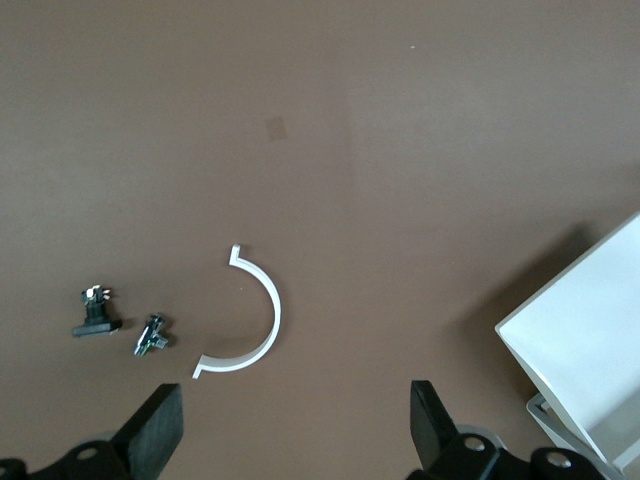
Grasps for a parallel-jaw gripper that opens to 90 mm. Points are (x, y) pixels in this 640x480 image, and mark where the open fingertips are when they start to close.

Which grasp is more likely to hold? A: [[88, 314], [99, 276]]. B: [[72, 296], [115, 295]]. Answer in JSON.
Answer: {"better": "B", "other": "finger_hits_object"}

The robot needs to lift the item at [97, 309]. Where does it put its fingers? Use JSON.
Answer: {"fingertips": [[78, 307], [129, 316]]}

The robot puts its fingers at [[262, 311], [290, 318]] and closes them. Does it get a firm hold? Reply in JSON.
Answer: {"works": true}

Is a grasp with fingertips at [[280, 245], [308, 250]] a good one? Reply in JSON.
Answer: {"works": false, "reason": "misses"}

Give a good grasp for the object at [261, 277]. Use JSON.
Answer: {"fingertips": [[264, 326], [284, 331]]}

